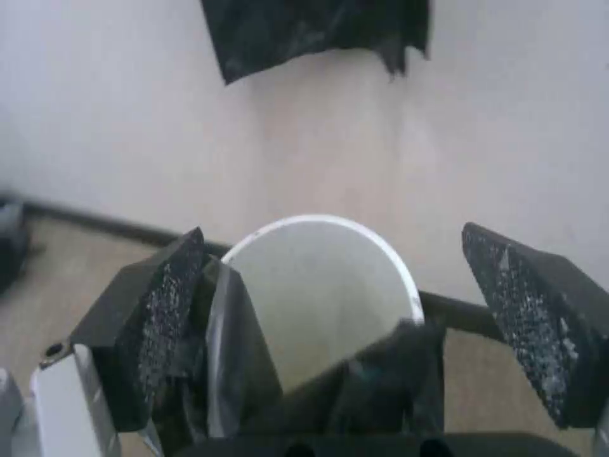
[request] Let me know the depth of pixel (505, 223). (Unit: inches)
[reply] 18.5 inches
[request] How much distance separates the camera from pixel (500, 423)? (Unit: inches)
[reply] 19.1 inches
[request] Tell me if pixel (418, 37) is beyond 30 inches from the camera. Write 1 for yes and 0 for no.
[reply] 0
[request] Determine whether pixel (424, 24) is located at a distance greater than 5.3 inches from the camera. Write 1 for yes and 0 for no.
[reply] 1
